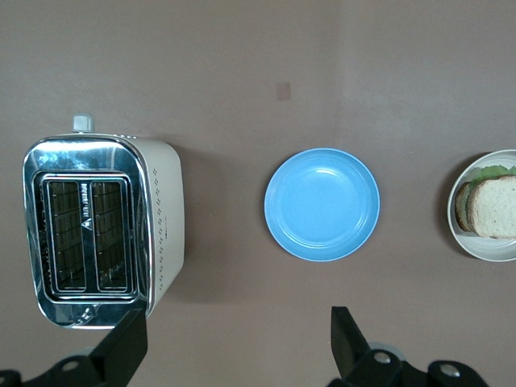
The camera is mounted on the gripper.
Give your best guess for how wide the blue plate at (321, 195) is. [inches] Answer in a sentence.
The blue plate at (321, 195) has a width of 7.9 inches.

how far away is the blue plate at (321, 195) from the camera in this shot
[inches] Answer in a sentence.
The photo places the blue plate at (321, 195) at a depth of 21.7 inches.

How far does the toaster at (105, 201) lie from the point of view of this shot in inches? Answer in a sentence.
Relative to the camera, the toaster at (105, 201) sits at a depth of 15.5 inches.

